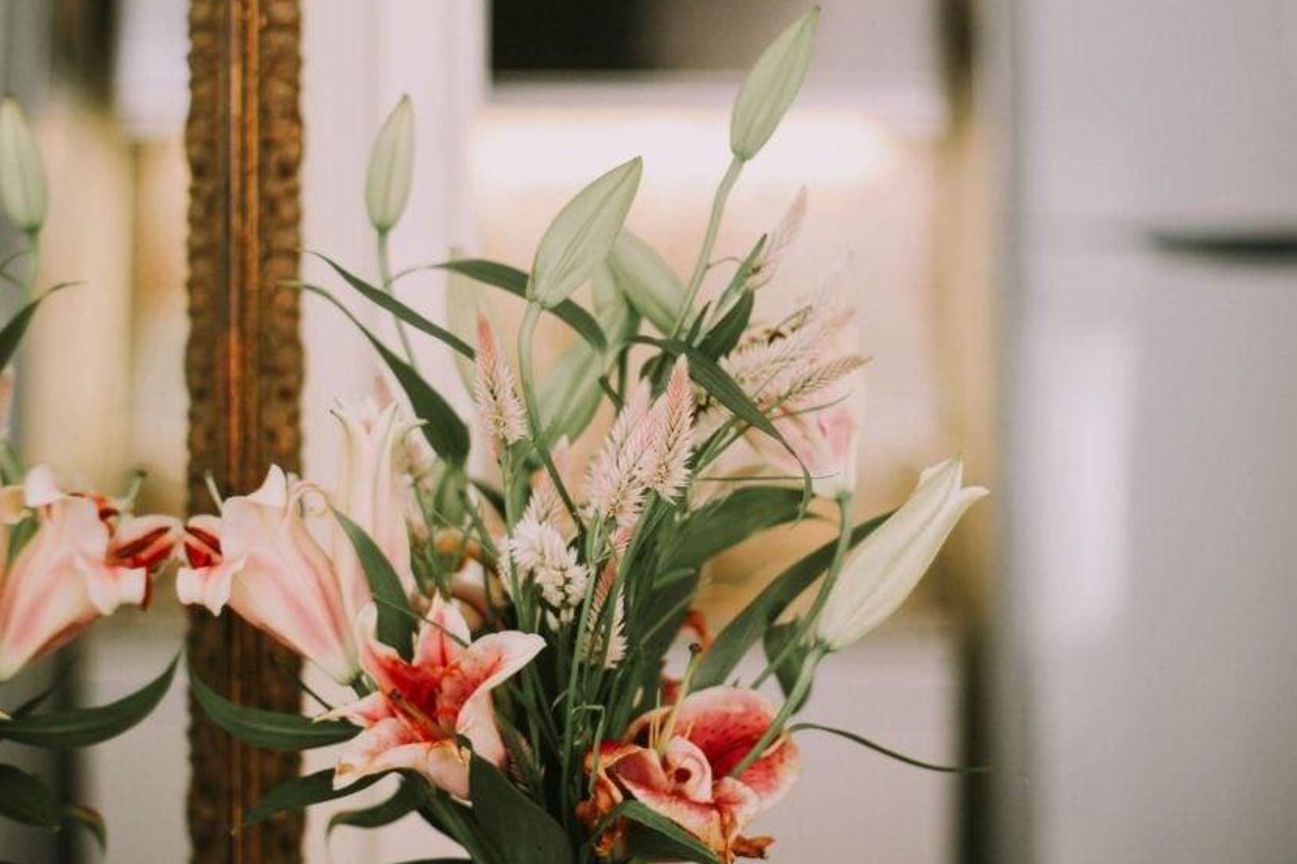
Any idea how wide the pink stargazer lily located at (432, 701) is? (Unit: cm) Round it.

12 cm.

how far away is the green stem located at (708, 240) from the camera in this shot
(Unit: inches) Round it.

44 in.

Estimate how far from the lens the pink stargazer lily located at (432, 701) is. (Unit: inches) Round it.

42 in.

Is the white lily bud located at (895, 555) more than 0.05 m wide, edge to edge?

No.

